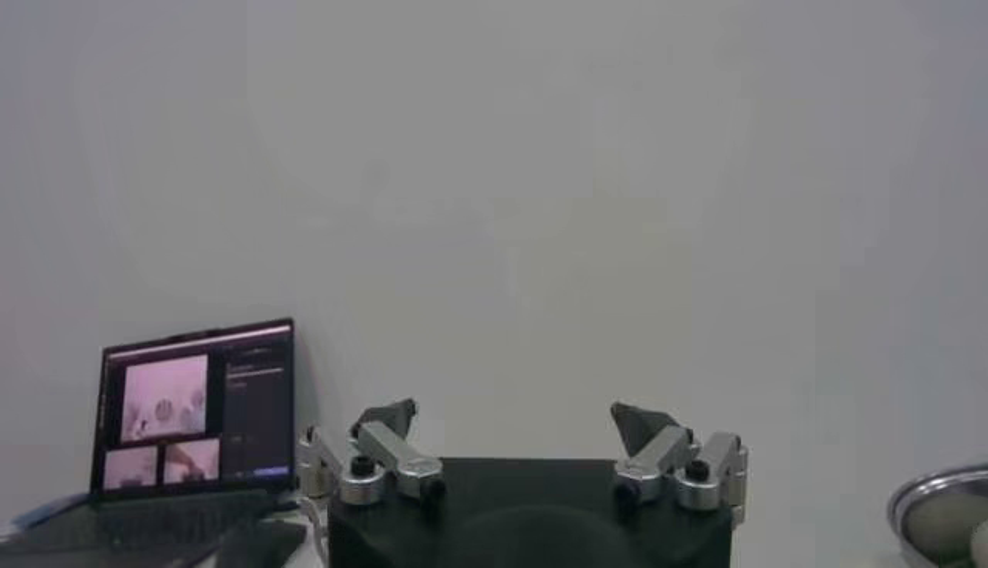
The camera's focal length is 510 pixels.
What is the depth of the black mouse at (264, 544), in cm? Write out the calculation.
Actual size: about 7.4 cm
Edges: (221, 544), (300, 544)
Apparent size = 300 - 221 = 79 px
Depth = focal length * actual size / apparent size = 510 * 7.4 / 79 = 47.8 cm
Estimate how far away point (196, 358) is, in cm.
78.4
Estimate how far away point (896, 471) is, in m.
0.63
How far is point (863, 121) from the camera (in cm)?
65.1
